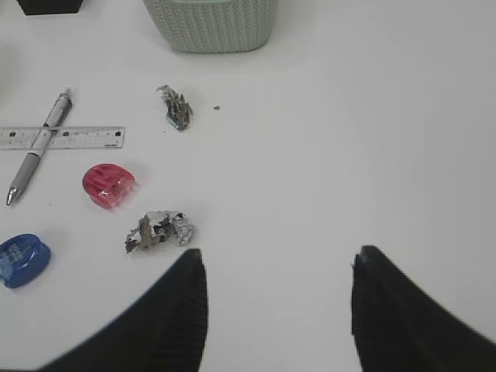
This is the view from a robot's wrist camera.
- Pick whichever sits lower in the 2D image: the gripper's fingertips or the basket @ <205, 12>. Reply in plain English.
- The gripper's fingertips are lower in the 2D image.
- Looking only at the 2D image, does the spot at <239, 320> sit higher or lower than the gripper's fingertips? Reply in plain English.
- In the 2D image, the spot at <239, 320> appears lower than the gripper's fingertips.
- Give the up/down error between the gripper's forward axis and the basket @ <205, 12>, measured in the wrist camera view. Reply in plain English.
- Should be 0.033 m up.
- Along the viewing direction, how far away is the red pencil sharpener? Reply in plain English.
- The camera is 0.397 m from the red pencil sharpener.
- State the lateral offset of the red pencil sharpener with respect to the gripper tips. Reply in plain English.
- Approximately 0.150 m left.
